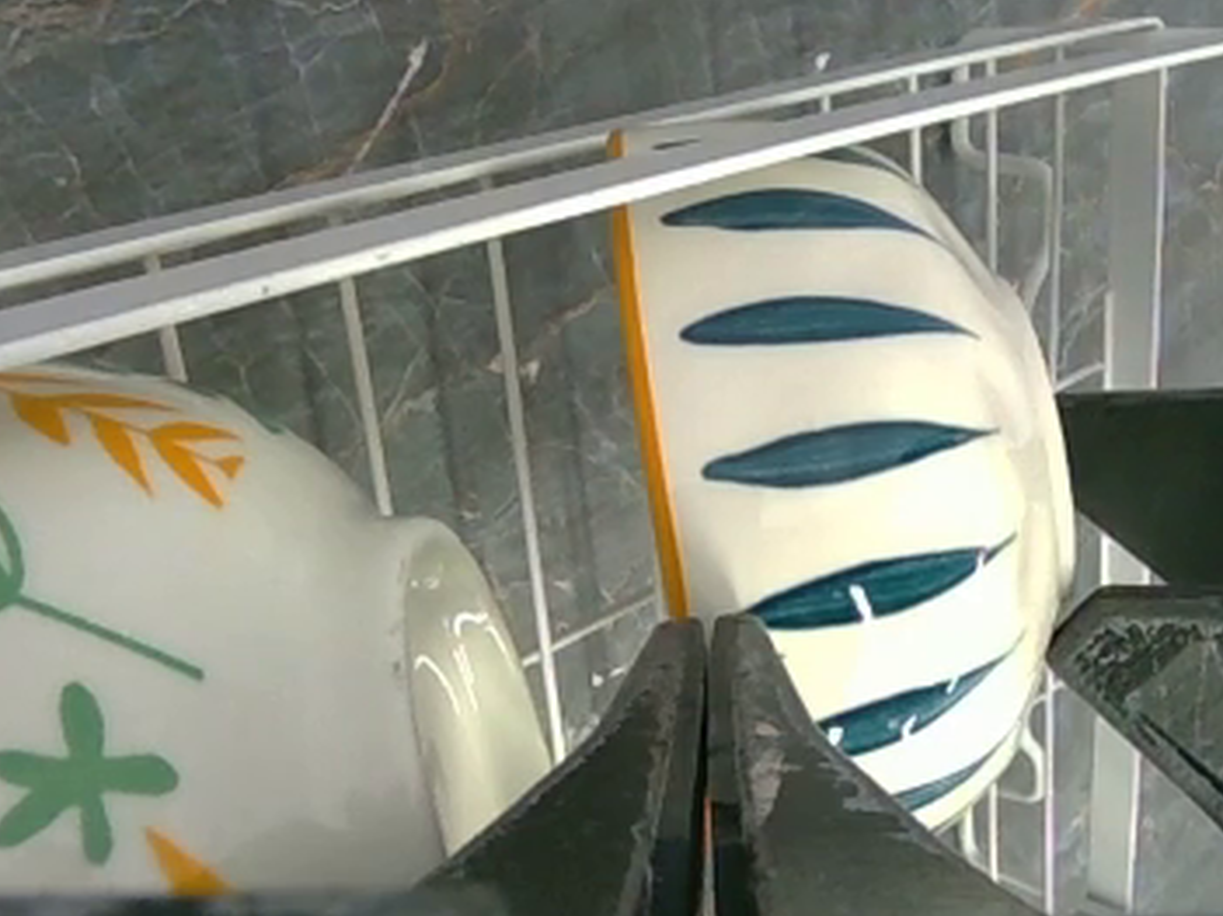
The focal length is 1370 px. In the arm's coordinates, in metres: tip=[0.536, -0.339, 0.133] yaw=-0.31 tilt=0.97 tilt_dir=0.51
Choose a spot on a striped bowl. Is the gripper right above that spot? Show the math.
Striped bowl: at (855, 464)
Going straight down, the gripper lands at: (216, 465)
Gap right in the picture: about 0.020 m
Gap up in the picture: about 0.017 m
Picture right, in the arm's axes = (cos(yaw), sin(yaw)) = (cos(-0.31), sin(-0.31)) = (0.952, -0.305)
Picture up, in the arm's axes = (-sin(yaw), cos(yaw)) = (0.305, 0.952)
Move = gap right * picture right + gap up * picture up = 0.020 * (0.952, -0.305) + 0.017 * (0.305, 0.952) = (0.024, 0.010) m
Target = tip + move = (0.536, -0.339) + (0.024, 0.010) = (0.560, -0.329) m
Distance to move = sqrt(0.024^2 + 0.010^2) = 0.026 m
Lined up (within 0.02 m)? 0.026 >= 0.02, so no
